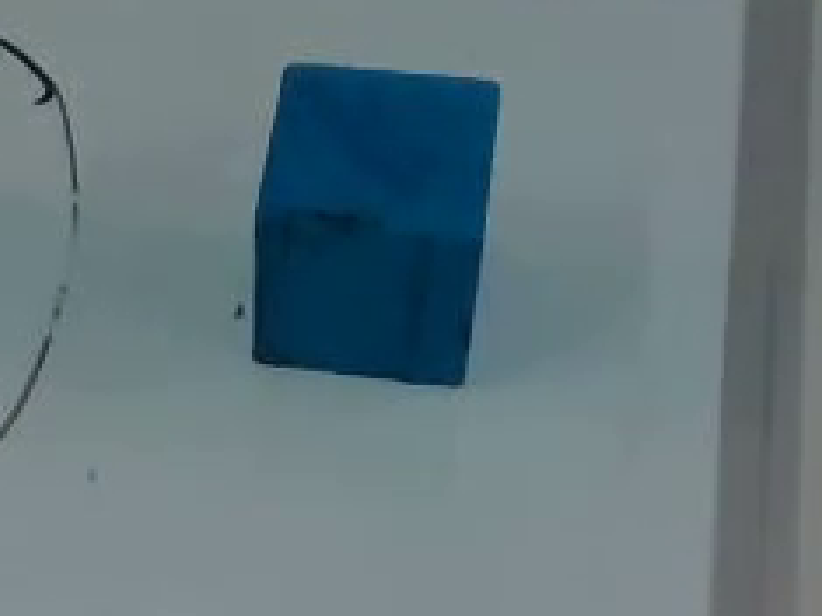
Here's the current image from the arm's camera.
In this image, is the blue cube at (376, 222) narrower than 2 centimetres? No
